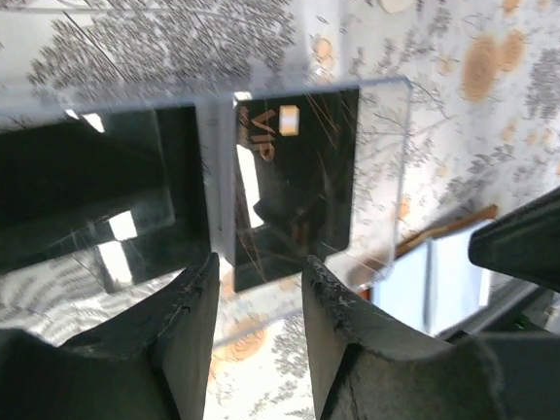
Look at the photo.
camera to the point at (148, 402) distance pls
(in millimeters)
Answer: About 62 millimeters
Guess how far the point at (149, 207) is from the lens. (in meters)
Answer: About 0.187 meters
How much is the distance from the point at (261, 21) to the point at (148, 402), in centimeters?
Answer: About 17.7 centimeters
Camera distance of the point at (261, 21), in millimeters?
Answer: About 195 millimeters
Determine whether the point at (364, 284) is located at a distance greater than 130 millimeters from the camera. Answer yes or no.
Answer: Yes
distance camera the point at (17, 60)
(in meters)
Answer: About 0.143 meters
